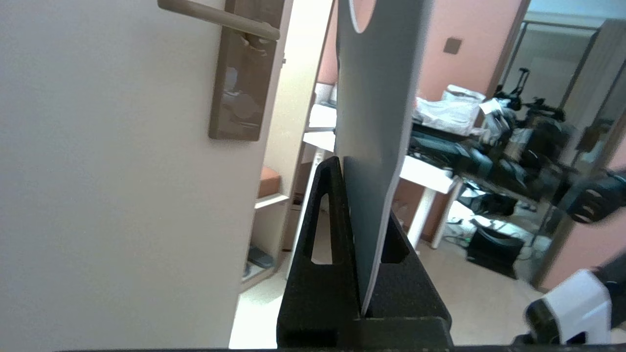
Operator: For pixel (216, 316) and pixel (576, 68), which is farther from the camera?
Robot: Pixel (576, 68).
Operator: For pixel (242, 120) and pixel (536, 38), which is farther from the camera?
Robot: Pixel (536, 38).
Operator: For pixel (410, 195) and pixel (584, 84), which is farther from the camera?
Robot: Pixel (584, 84).
Operator: Is the gap between the camera and pixel (248, 298) smaller than 3.4 m? Yes or no?
Robot: Yes.
